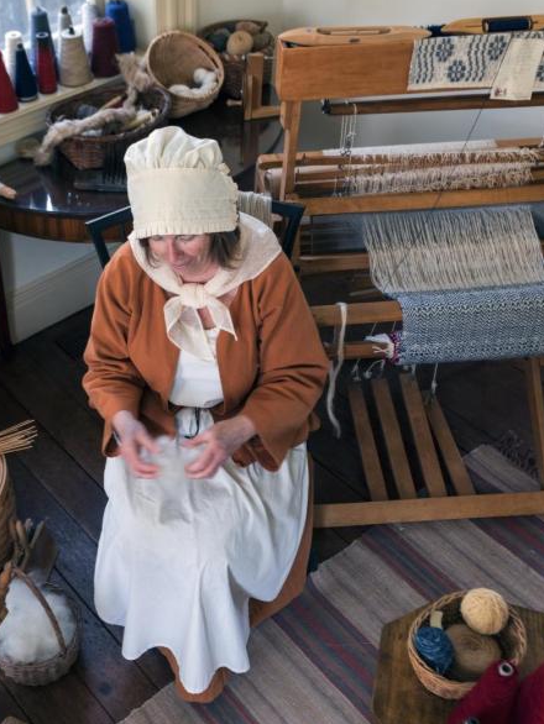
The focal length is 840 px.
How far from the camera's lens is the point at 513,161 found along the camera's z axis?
219 centimetres

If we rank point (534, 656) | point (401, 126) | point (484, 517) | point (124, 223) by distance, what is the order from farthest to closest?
point (401, 126) > point (484, 517) > point (124, 223) > point (534, 656)

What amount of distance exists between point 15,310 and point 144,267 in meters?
1.34

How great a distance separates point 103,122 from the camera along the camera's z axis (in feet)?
8.06

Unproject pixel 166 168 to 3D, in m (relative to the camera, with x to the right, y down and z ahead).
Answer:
(-0.20, -0.36, 1.57)

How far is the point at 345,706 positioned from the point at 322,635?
197 millimetres

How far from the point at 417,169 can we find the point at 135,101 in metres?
0.99

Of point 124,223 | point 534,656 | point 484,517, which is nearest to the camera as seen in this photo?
point 534,656

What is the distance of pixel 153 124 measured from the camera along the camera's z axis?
8.18ft

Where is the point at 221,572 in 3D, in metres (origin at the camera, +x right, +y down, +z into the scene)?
(-0.11, 0.45, 1.80)

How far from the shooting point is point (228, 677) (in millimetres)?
2100

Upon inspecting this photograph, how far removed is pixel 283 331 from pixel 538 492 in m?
1.11

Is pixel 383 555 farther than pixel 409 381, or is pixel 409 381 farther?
pixel 409 381

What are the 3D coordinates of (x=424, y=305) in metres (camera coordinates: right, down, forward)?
(0.37, -0.14, 2.07)

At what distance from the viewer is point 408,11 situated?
2.88 metres

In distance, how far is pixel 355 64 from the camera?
1844 mm

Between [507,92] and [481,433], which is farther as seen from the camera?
[481,433]

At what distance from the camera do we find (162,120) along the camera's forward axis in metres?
2.54

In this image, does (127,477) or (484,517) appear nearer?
(127,477)

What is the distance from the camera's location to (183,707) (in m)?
2.05

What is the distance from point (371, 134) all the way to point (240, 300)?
1695 mm

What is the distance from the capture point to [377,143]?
3280 millimetres

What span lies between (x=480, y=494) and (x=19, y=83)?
1841mm
